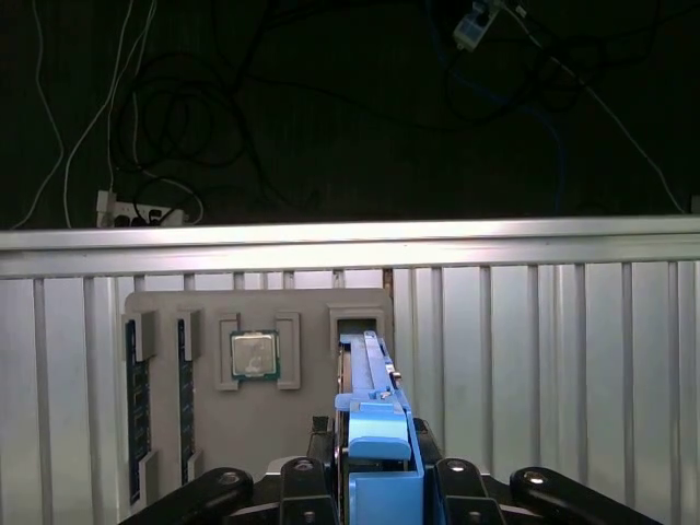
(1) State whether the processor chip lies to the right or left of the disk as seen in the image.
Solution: left
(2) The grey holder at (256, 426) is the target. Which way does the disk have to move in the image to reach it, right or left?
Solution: left
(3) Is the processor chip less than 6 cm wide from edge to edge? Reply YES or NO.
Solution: YES
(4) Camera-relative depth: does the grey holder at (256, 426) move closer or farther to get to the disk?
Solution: closer
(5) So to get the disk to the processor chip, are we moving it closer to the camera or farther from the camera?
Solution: farther
